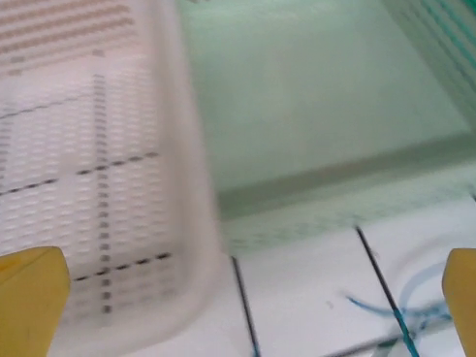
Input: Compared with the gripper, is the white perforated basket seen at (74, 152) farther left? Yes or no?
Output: yes
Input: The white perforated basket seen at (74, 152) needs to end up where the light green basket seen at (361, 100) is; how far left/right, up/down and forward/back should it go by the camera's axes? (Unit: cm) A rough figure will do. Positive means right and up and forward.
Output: +28, +5, +1
